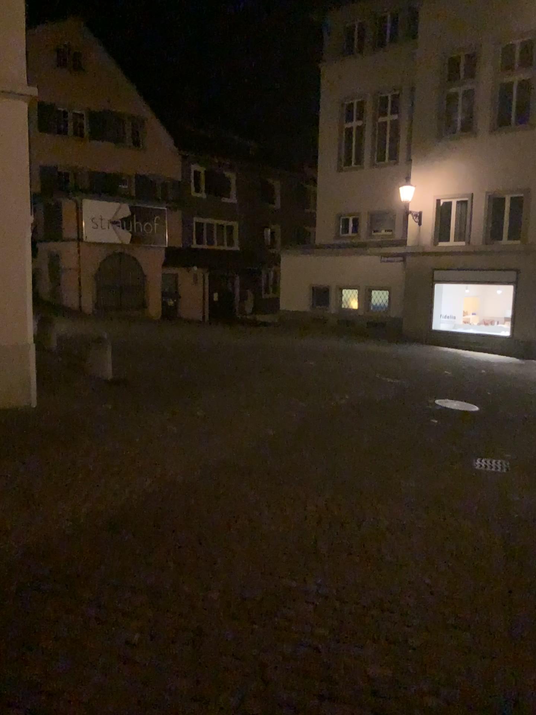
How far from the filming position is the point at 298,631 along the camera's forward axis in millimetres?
2863

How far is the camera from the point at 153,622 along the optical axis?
2.81 meters

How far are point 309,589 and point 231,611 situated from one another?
53 cm

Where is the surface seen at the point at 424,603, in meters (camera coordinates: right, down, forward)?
(0.86, 1.39, 3.25)

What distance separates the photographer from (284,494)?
4801 millimetres

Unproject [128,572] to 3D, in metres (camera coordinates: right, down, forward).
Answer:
(-0.77, 1.24, 3.30)

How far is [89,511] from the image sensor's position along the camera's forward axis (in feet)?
13.6

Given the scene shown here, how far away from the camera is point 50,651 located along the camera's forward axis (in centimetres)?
253

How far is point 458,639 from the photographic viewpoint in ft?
9.56

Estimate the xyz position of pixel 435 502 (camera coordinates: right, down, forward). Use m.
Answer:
(1.40, 1.27, 4.93)

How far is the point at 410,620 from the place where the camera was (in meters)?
3.06

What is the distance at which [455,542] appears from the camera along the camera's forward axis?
417cm

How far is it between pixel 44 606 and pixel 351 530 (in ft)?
7.01

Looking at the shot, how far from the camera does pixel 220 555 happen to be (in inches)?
143
